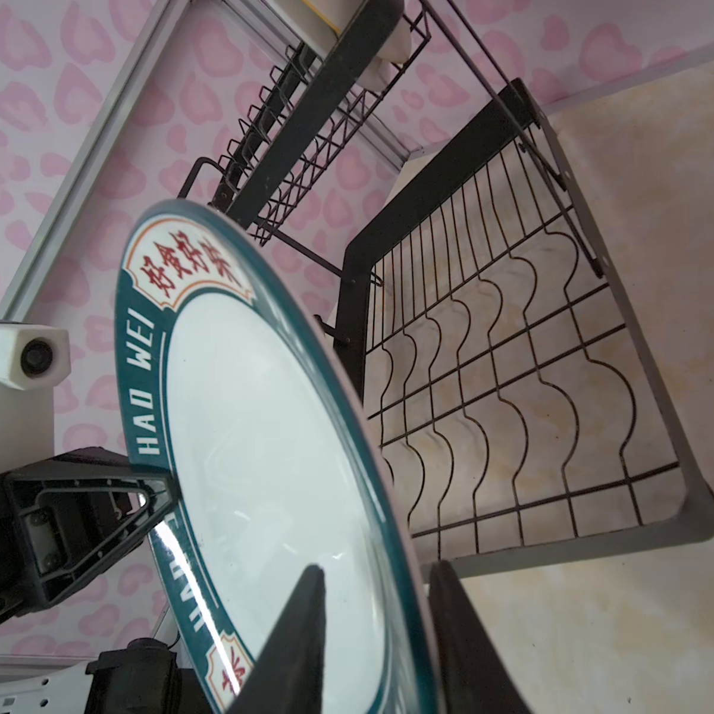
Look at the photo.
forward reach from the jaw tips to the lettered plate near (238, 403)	7.8 cm
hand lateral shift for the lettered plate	5.2 cm left
